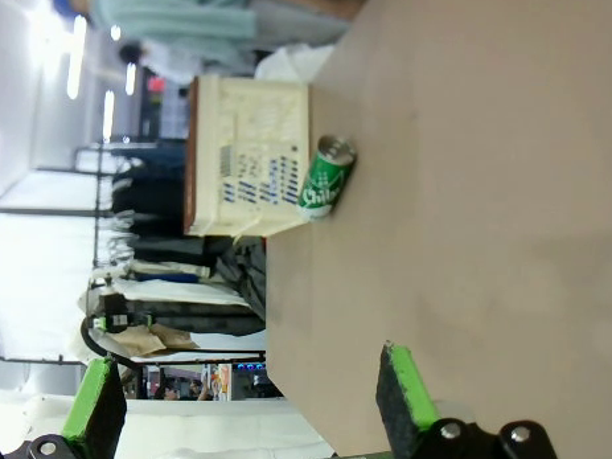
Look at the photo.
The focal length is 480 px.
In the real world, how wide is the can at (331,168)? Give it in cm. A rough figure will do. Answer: 5 centimeters.
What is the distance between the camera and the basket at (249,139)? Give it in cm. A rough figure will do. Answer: 81 centimeters.
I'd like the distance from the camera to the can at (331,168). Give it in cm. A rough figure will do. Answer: 62 centimeters.
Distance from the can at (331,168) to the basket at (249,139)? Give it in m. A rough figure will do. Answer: 0.23 meters.
